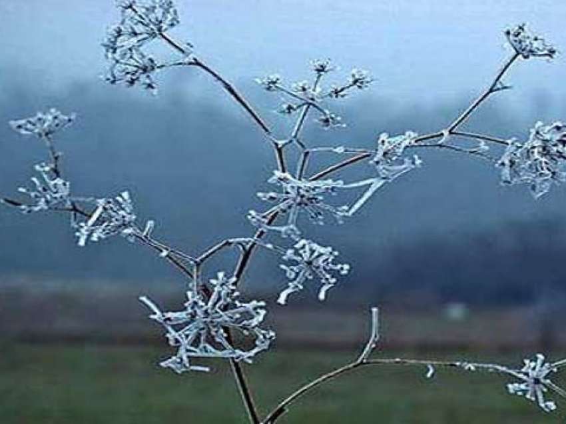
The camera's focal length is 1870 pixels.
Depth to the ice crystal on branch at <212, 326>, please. approximately 73.1 cm
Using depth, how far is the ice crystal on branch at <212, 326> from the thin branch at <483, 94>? approximately 15.8 cm
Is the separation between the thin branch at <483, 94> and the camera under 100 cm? yes
